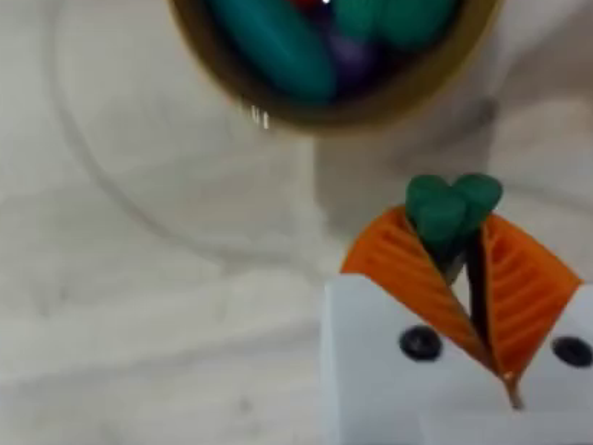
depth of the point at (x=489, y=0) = 22 cm
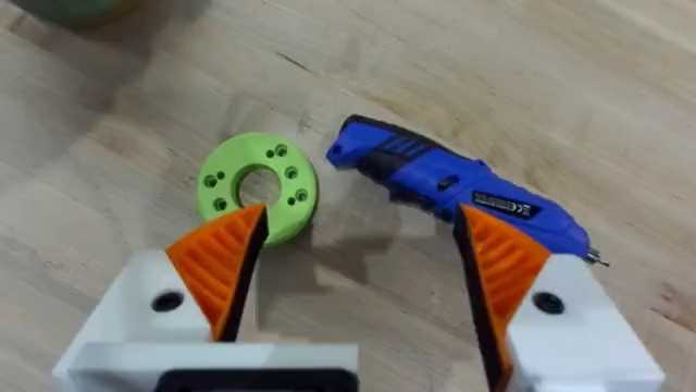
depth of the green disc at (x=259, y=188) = 30 cm
